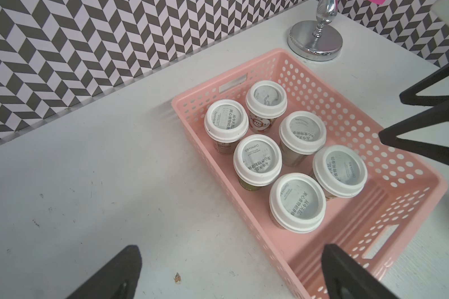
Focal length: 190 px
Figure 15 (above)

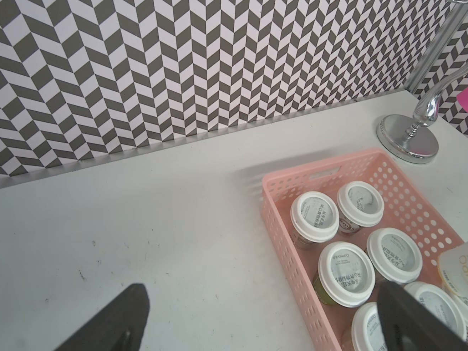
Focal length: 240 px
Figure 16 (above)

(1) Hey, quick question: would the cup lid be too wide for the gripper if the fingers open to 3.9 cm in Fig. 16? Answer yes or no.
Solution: yes
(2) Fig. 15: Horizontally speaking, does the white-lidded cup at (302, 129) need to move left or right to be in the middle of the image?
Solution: left
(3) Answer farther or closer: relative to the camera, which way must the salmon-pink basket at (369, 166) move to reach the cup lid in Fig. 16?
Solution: closer
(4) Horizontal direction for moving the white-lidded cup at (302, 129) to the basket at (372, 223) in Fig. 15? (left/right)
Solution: right
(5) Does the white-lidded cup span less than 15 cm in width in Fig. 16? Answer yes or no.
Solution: yes
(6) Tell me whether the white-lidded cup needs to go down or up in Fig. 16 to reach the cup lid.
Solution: down
